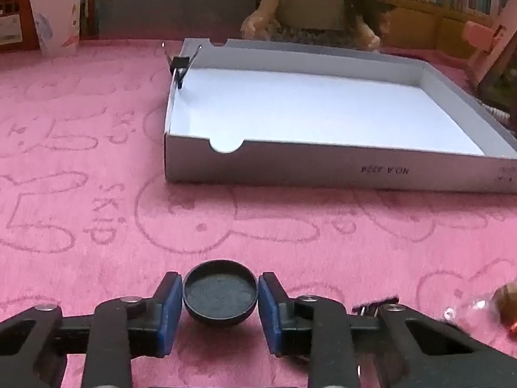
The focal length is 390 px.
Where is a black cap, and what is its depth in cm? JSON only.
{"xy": [218, 295], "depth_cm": 16.6}
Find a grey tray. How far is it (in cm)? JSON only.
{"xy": [329, 171], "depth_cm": 25.1}
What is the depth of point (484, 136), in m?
0.324
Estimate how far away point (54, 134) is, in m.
0.302
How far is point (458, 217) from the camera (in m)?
0.245
